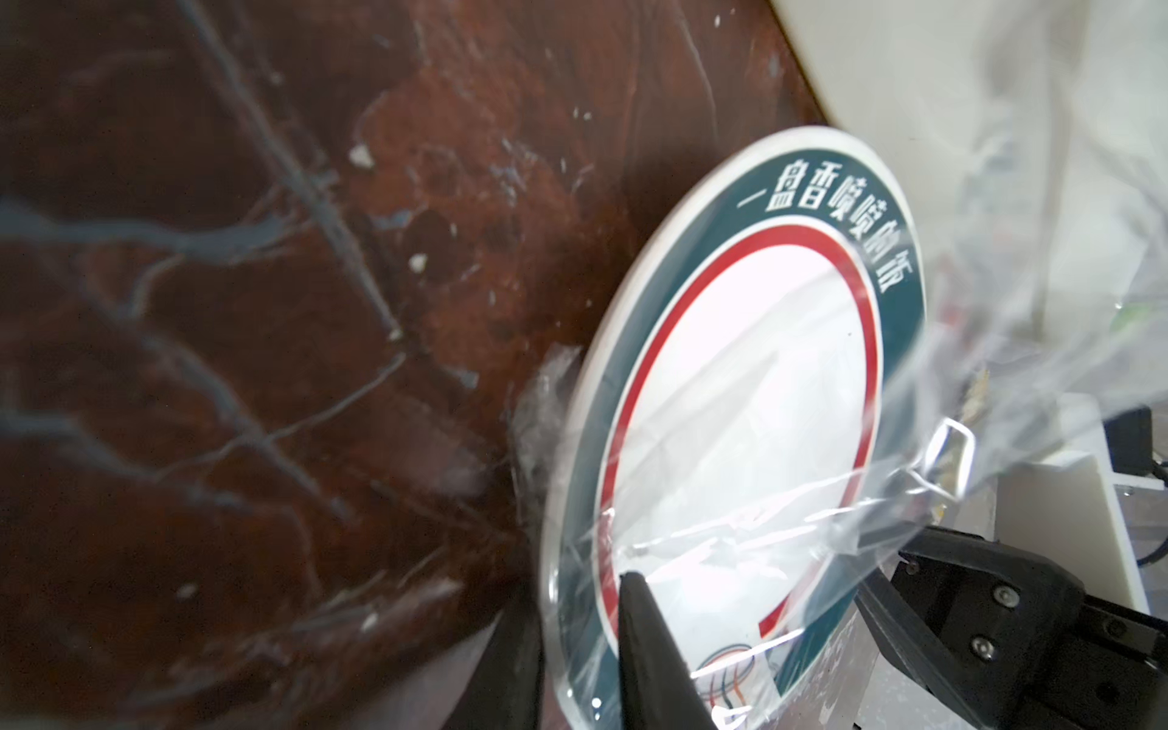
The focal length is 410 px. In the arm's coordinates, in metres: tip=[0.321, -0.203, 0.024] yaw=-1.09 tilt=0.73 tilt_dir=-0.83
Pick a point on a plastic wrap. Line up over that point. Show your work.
Plastic wrap: pixel (727, 447)
Where the gripper would land: (582, 594)
Offset right in the picture ≈ 0.060 m
Offset up in the picture ≈ 0.015 m
Picture right, in the arm's axes = (cos(yaw), sin(yaw)) = (cos(-1.09), sin(-1.09)) = (0.462, -0.887)
Picture up, in the arm's axes = (-sin(yaw), cos(yaw)) = (0.887, 0.462)
Move = offset right × picture right + offset up × picture up = 0.060 × (0.462, -0.887) + 0.015 × (0.887, 0.462) = (0.041, -0.046) m
New position = tip + move = (0.321, -0.203) + (0.041, -0.046) = (0.362, -0.249) m
Distance to move = √(0.041² + (-0.046)²) = 0.062 m
Already lined up (within 0.02 m)? 0.062 ≥ 0.02, so no
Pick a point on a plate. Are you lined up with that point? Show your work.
Plate: pixel (764, 320)
Where the gripper would land: (582, 594)
Offset right in the picture ≈ 0.072 m
Offset up in the picture ≈ 0.052 m
Picture right, in the arm's axes = (cos(yaw), sin(yaw)) = (cos(-1.09), sin(-1.09)) = (0.462, -0.887)
Picture up, in the arm's axes = (-sin(yaw), cos(yaw)) = (0.887, 0.462)
Move = offset right × picture right + offset up × picture up = 0.072 × (0.462, -0.887) + 0.052 × (0.887, 0.462) = (0.079, -0.040) m
New position = tip + move = (0.321, -0.203) + (0.079, -0.040) = (0.400, -0.243) m
Distance to move = √(0.079² + (-0.040)²) = 0.089 m
Lined up (within 0.02 m)? 0.089 ≥ 0.02, so no
